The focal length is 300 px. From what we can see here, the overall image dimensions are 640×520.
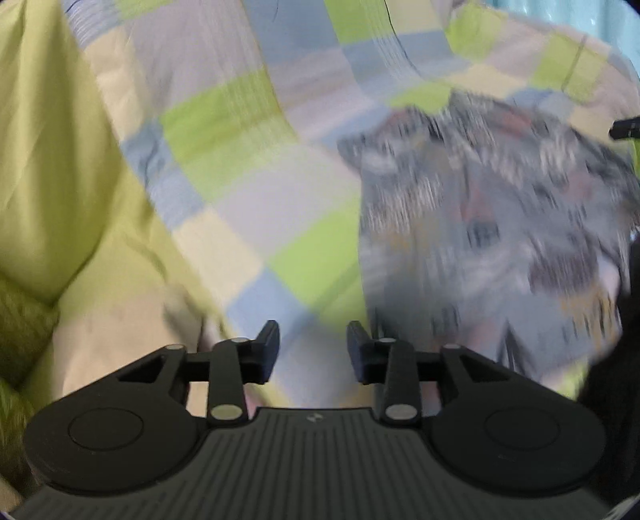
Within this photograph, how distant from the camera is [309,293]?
10.45 inches

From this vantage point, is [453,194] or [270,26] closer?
[453,194]

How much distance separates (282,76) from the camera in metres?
0.384

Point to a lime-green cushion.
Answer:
[52, 159]

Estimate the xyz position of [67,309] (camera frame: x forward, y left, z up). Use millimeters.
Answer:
(349, 392, -85)

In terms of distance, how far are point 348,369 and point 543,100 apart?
604 millimetres

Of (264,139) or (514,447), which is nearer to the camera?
(514,447)

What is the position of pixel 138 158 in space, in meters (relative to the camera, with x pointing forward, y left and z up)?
(0.318, 0.222, 0.125)

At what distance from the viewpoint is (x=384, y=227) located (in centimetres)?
27.9

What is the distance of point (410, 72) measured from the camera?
0.514m

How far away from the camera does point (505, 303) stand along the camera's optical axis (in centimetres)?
20.6

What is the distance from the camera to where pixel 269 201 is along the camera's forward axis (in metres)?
0.353

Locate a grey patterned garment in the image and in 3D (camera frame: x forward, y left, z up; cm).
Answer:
(492, 239), at (24.0, -16.6, 1.5)

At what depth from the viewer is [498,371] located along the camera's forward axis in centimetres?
7.1

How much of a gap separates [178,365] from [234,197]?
31.9 centimetres

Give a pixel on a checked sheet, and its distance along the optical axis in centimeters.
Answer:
(248, 168), 39.4 centimeters

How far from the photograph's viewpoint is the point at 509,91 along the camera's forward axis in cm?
43.4

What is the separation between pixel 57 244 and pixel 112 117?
20.1 centimetres

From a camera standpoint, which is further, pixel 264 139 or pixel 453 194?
pixel 264 139

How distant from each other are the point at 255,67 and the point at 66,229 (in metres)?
0.360
